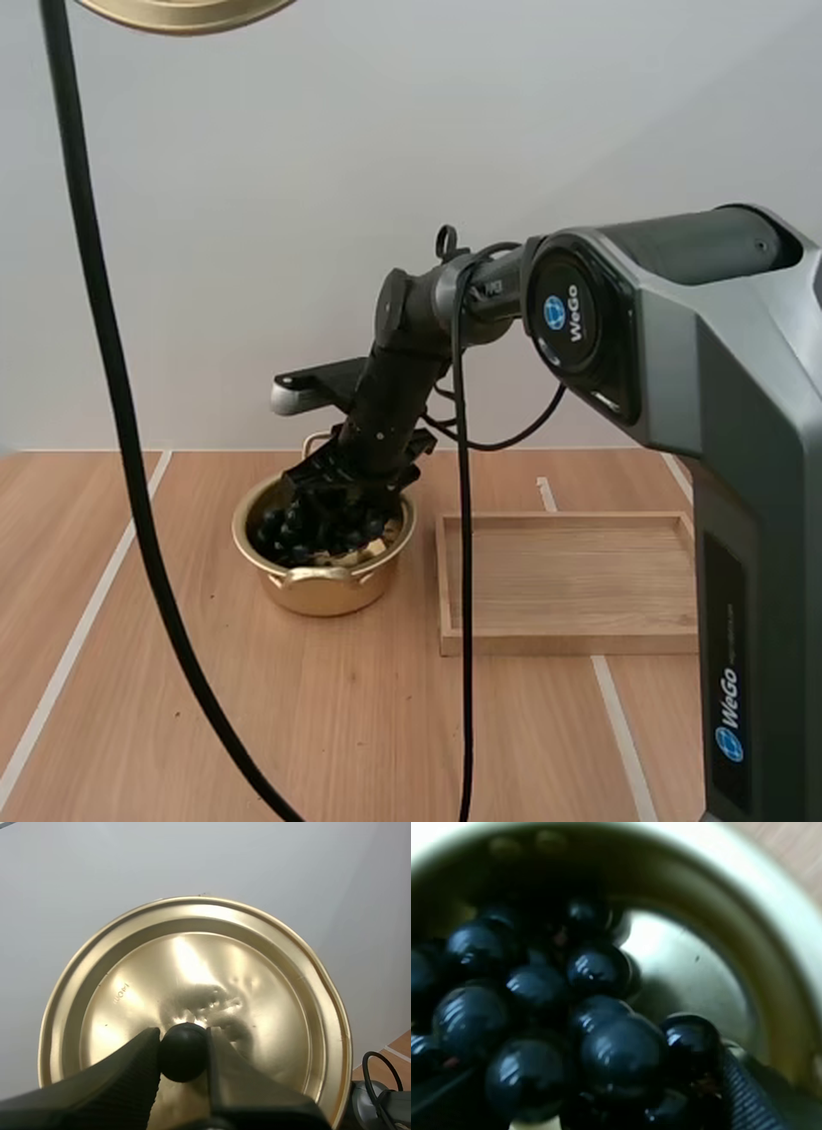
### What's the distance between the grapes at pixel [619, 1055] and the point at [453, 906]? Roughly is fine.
About 8cm

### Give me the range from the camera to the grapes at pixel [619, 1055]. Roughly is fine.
About 9cm

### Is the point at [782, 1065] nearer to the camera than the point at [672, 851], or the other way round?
The point at [672, 851]

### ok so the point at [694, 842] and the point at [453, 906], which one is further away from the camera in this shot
The point at [453, 906]

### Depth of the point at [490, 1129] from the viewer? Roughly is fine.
About 11cm

